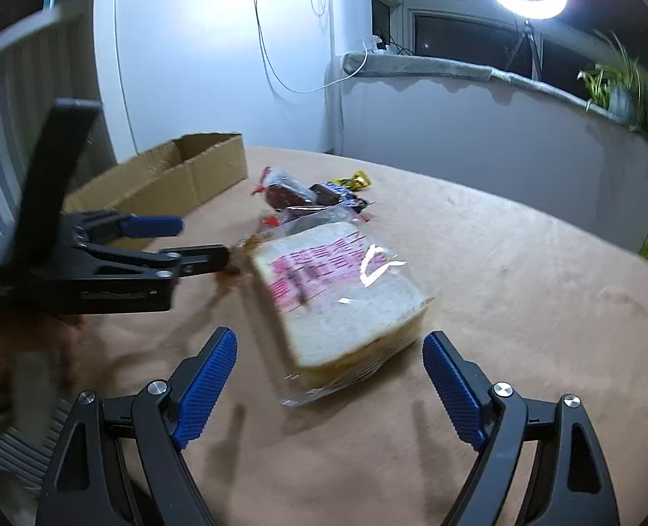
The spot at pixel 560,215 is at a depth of 544 millimetres.
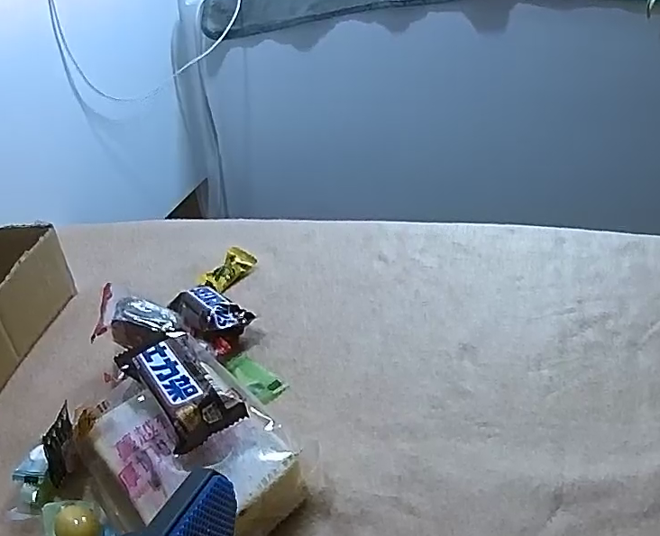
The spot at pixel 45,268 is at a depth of 419 millimetres.
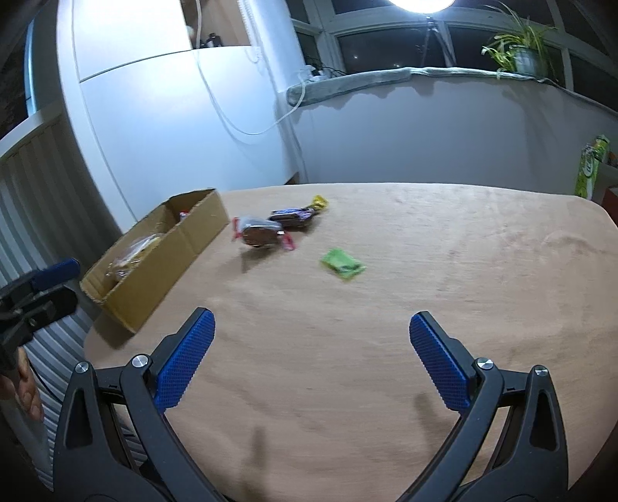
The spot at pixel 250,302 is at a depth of 231 millimetres.
